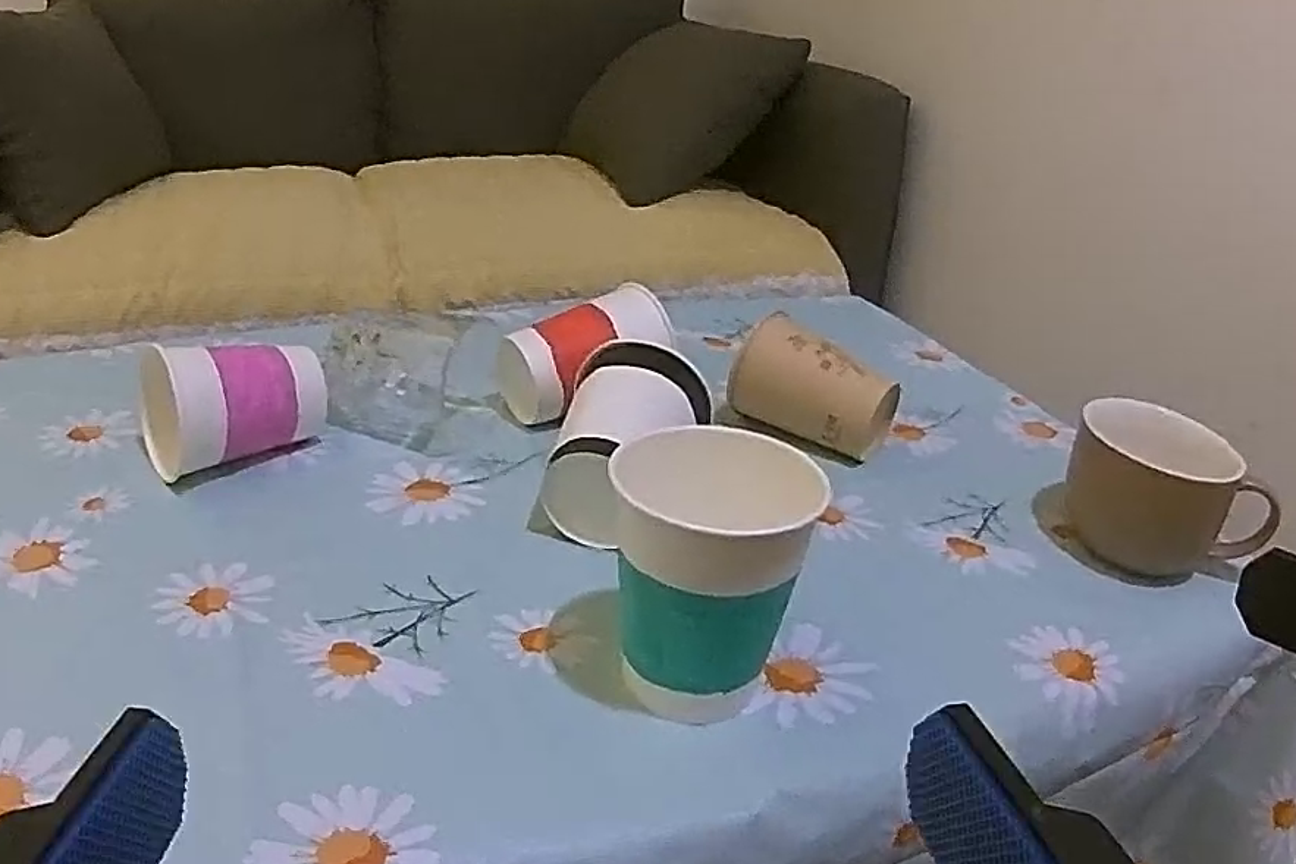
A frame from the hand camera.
If someone looks at a mirrored copy of this photo, which side, right or left, should they search for the beige ceramic mug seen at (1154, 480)?
Left
If the hand sits mid-frame, which side of it, right or left, has more room to spare because of the beige ceramic mug?
Left
